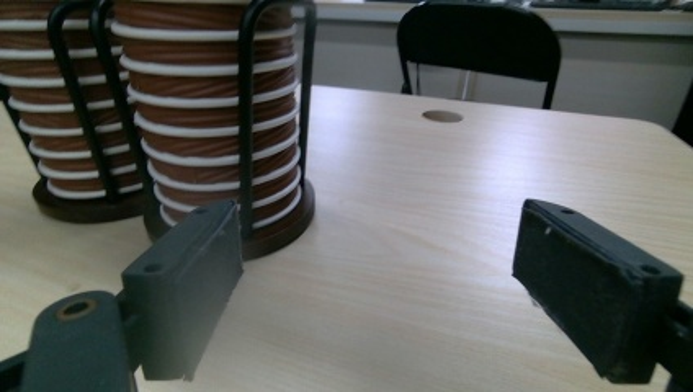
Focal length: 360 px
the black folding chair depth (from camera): 87 centimeters
